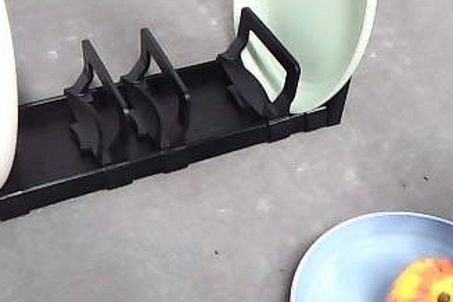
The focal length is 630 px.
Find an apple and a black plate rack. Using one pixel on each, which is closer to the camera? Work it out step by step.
Apple: at (438, 301), depth ≈ 42.7 cm
Black plate rack: at (105, 135), depth ≈ 55.4 cm
Comparison: 42.7 < 55.4
Answer: apple
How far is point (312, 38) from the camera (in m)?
0.588
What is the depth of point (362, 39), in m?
0.509
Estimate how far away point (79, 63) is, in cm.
65.1
